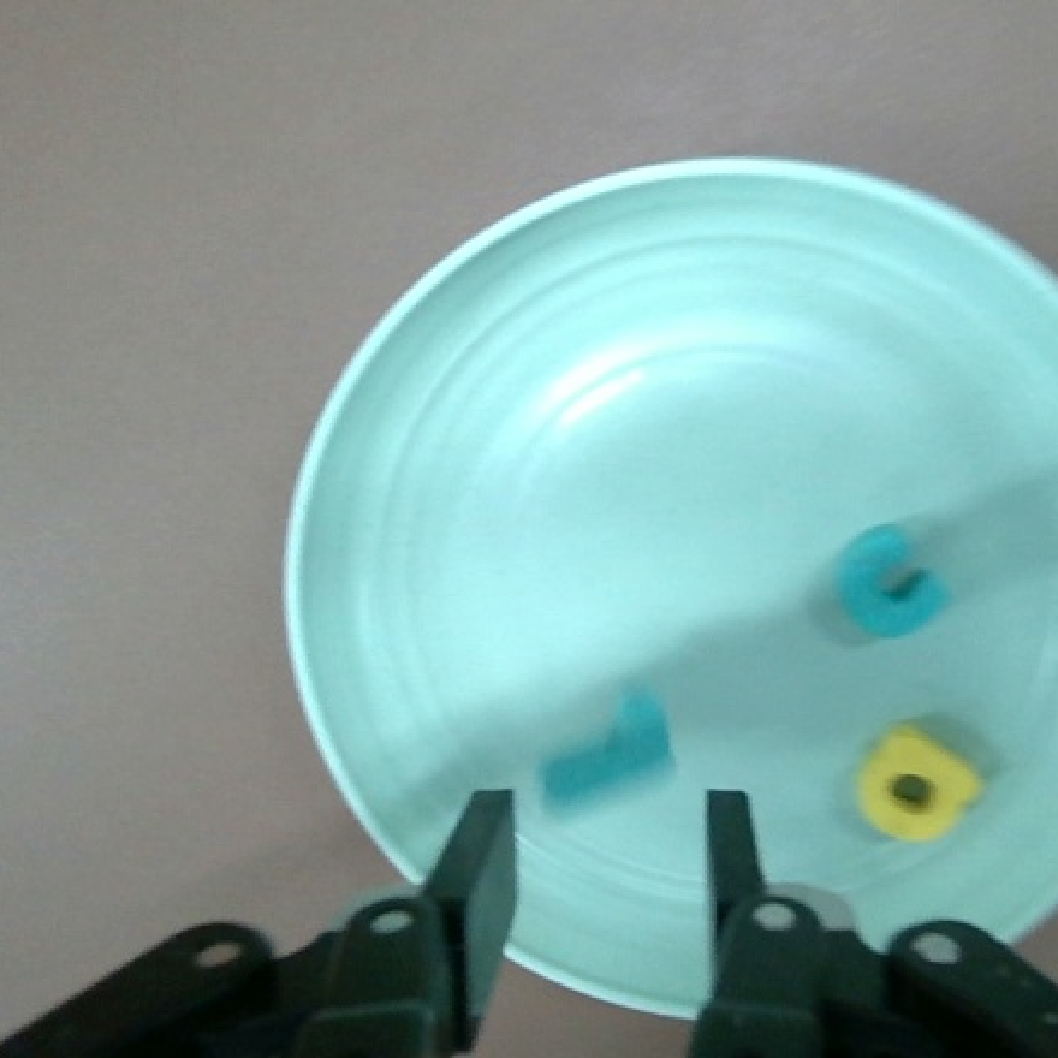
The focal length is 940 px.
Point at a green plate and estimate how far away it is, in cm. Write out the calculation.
Location: (611, 436)
Edges: (640, 168), (814, 888)
Span in the image = sqrt((814 - 640)^2 + (888 - 168)^2) = 741 px
Physical span ≈ 17.5 cm
Depth = focal length * physical span / span in the image = 940 * 17.5 / 741 = 22.2 cm
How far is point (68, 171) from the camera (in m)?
0.220
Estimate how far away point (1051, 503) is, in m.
0.205
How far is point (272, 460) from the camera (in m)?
0.230
